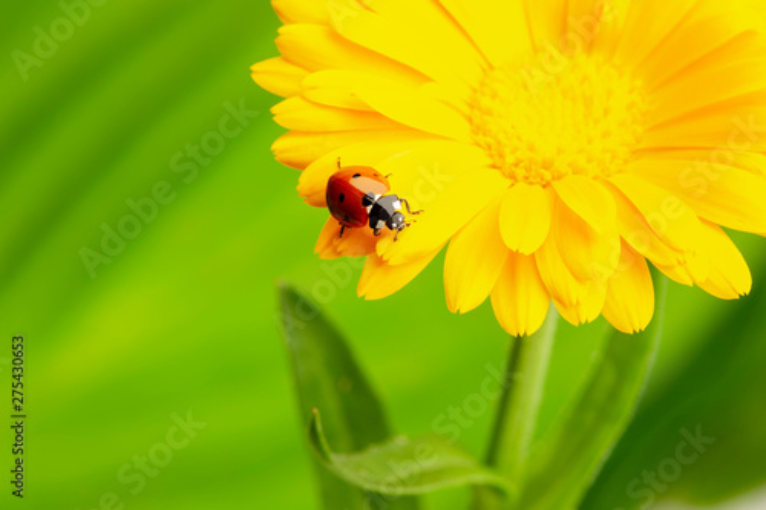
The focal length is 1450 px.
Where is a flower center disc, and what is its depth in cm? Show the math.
Location: (558, 118)
Opposite edges: (471, 121), (644, 115)
Apparent span = √((644 - 471)² + (121 - 115)²) = 173 px
Real span ≈ 1.8 cm
Depth = focal length × real span / apparent span = 1450 × 1.8 / 173 = 15.1 cm
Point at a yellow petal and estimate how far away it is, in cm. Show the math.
Location: (397, 160)
Opposite edges: (301, 175), (484, 156)
Apparent span = √((484 - 301)² + (175 - 156)²) = 184 px
Real span ≈ 1.7 cm
Depth = focal length × real span / apparent span = 1450 × 1.7 / 184 = 13.4 cm
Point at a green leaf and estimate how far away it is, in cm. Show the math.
Location: (405, 464)
Opposite edges: (316, 452), (503, 478)
Apparent span = √((503 - 316)² + (478 - 452)²) = 189 px
Real span ≈ 1.9 cm
Depth = focal length × real span / apparent span = 1450 × 1.9 / 189 = 14.6 cm
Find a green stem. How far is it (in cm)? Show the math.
Location: (521, 402)
Opposite edges: (503, 475), (552, 308)
Apparent span = √((552 - 503)² + (475 - 308)²) = 174 px
Real span ≈ 1.8 cm
Depth = focal length × real span / apparent span = 1450 × 1.8 / 174 = 15.0 cm
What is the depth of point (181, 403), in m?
0.189
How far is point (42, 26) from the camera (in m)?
0.193
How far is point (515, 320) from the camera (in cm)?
12.6
